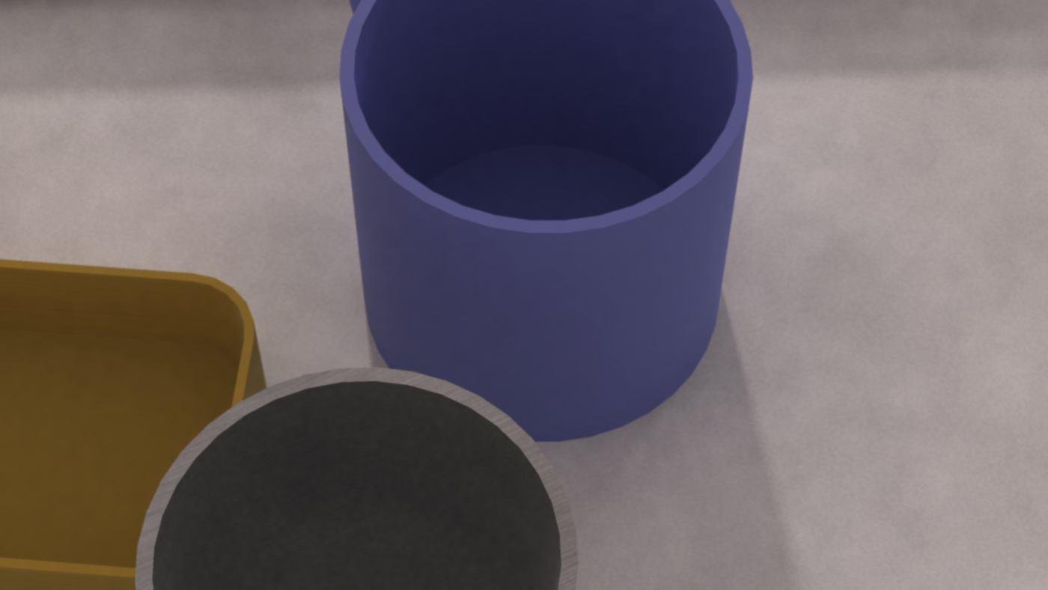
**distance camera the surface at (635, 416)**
481 mm.

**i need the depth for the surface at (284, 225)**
513 mm.

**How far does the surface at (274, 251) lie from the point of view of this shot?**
508 mm.

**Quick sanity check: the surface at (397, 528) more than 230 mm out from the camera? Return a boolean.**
True

